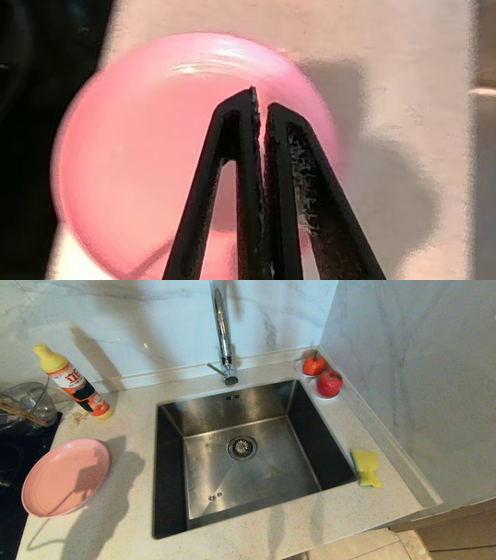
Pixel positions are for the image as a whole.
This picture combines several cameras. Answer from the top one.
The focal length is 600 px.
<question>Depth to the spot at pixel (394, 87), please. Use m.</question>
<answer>It's 0.472 m away.</answer>
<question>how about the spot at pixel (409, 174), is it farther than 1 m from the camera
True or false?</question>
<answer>False</answer>
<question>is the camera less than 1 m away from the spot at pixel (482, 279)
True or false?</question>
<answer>True</answer>
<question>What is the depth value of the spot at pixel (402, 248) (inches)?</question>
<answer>The depth is 16.8 in.</answer>
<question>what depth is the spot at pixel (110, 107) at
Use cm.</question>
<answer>About 45.3 cm from the camera.</answer>
